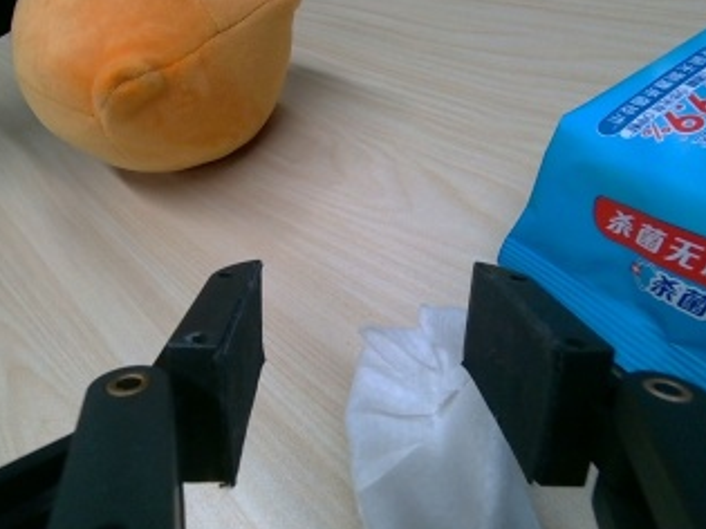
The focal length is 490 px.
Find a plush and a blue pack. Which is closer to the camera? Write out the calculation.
Plush: pixel (151, 70), depth ≈ 19.6 cm
Blue pack: pixel (648, 236), depth ≈ 11.7 cm
Compare the depths: 11.7 < 19.6
Answer: blue pack
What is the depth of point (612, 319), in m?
0.13
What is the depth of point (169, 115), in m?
0.21
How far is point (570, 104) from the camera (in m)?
0.23
